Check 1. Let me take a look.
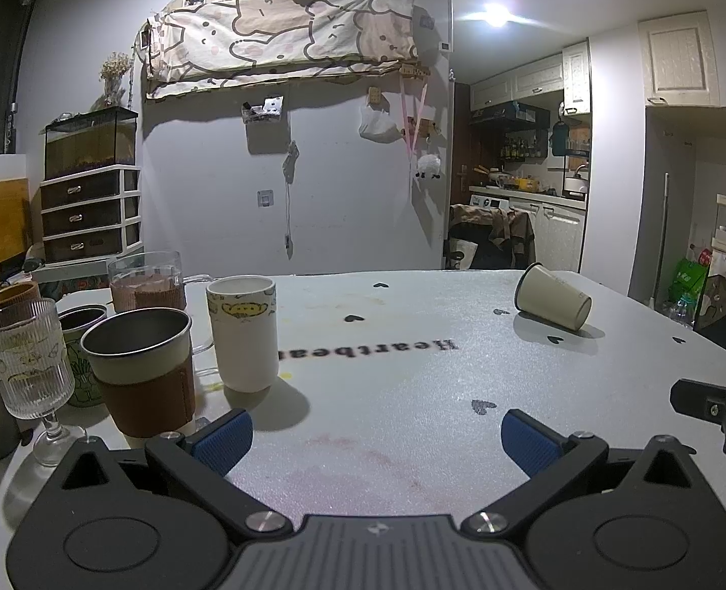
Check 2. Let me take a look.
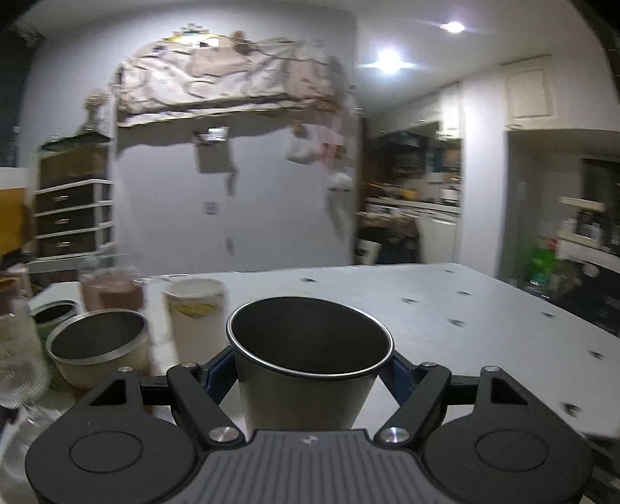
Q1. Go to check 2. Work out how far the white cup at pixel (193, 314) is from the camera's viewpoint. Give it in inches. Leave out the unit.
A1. 10.0

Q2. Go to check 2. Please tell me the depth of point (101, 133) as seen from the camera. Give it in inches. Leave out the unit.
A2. 36.7

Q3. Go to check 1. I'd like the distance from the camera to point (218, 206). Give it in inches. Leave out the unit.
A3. 49.5

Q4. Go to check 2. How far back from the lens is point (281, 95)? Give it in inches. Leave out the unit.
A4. 42.6

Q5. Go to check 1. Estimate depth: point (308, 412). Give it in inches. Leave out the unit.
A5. 12.7

